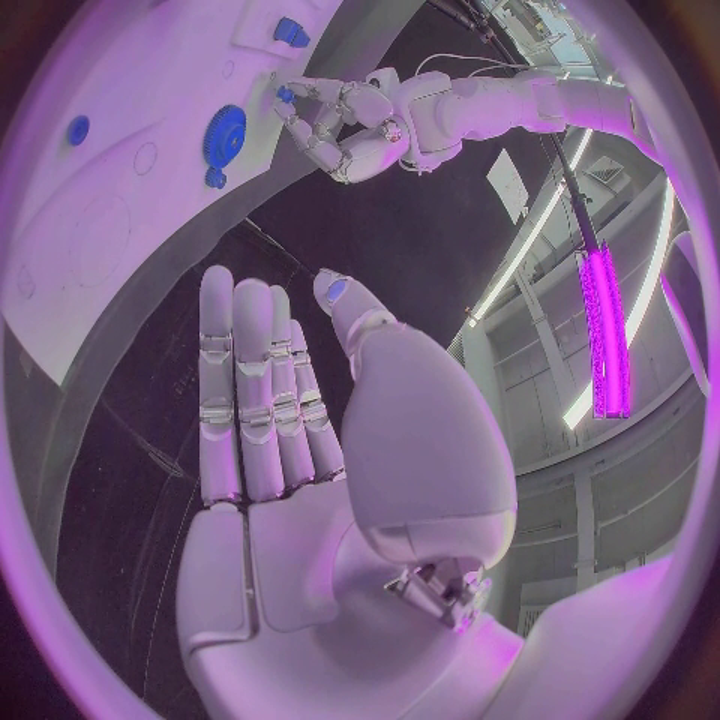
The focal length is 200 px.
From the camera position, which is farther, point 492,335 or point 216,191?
point 492,335

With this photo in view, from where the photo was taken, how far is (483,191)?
30.15 inches

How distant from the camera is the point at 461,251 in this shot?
90.0 centimetres

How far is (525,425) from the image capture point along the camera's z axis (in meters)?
1.89

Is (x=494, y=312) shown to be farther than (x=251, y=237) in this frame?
Yes

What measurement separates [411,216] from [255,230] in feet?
2.36

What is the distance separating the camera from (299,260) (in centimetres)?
90.3

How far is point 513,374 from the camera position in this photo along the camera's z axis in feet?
7.55

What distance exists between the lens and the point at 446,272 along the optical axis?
94.7cm

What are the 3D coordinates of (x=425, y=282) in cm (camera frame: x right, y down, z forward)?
(37.3, -31.3, 97.1)

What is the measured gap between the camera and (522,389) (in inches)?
83.07

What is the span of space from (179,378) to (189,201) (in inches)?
22.84

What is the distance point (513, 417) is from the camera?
2092mm

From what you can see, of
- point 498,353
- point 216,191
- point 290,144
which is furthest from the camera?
point 498,353

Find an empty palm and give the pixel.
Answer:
[276, 452]

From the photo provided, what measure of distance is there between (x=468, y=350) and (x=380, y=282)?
1.69 metres

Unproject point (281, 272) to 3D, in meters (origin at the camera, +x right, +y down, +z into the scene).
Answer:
(-0.311, -0.303, 0.822)

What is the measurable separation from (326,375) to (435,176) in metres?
0.90
